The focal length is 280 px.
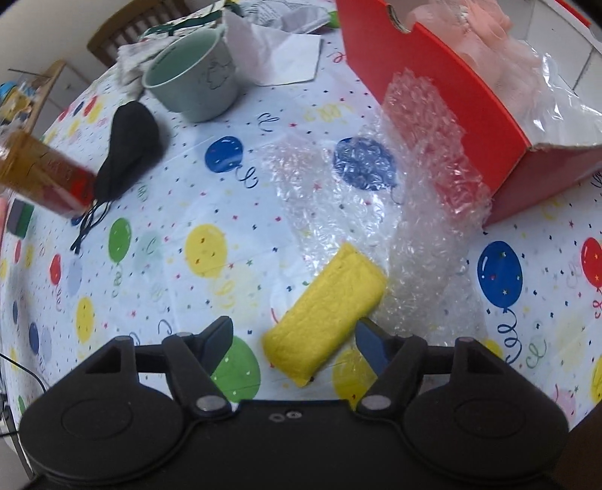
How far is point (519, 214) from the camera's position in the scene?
16.0 cm

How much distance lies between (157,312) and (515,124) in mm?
269

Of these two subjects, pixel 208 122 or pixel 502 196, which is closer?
pixel 502 196

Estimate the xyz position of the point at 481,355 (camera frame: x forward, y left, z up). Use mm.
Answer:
(73, -61, -32)

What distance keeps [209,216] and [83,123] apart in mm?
420

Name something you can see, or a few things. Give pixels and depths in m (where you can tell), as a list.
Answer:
- red box [447,95]: 0.111 m
- black drawstring pouch [132,147]: 0.245 m
- yellow sponge [324,313]: 0.170 m
- mint cup [192,87]: 0.203 m
- amber jar [41,173]

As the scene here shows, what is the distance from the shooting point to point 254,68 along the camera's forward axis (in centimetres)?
24.5

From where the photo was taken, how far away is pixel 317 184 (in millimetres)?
209

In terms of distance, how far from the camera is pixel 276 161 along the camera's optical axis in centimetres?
22.3

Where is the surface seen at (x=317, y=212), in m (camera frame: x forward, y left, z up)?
(0.203, -0.016, 0.033)

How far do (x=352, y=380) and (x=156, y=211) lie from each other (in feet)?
0.74

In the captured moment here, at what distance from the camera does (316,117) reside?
0.23m

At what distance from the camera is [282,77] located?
0.819 feet

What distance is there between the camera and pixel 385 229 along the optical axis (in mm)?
187

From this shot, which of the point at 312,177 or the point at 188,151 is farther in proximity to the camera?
the point at 188,151

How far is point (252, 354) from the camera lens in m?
0.19

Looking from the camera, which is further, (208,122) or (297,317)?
(208,122)

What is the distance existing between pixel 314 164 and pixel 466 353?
178mm
